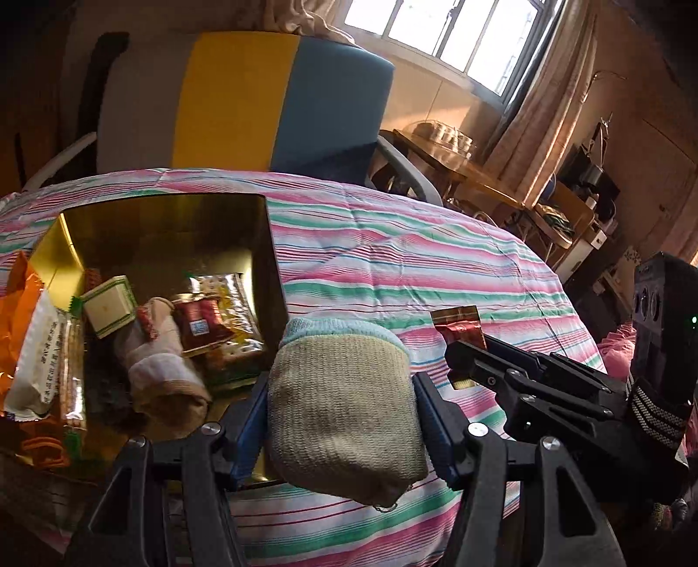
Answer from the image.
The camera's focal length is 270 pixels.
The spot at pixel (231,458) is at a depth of 0.066 m.
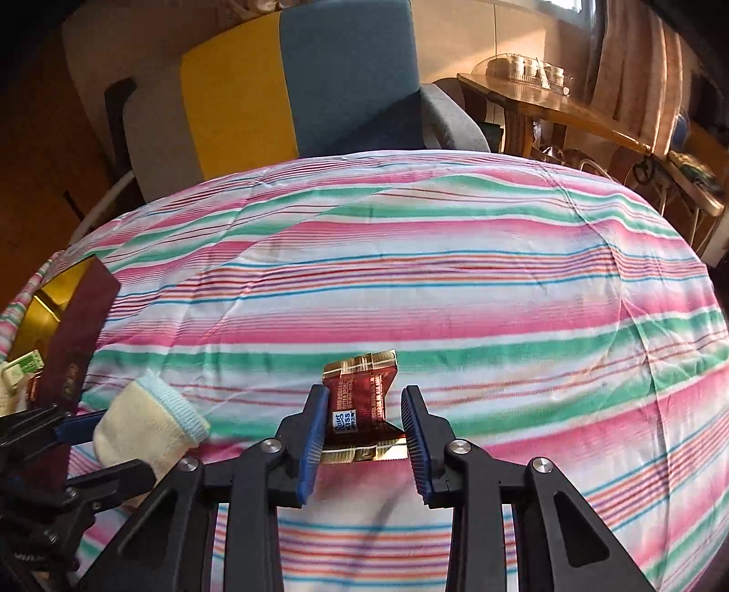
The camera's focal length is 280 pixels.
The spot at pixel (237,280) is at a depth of 0.204 m.
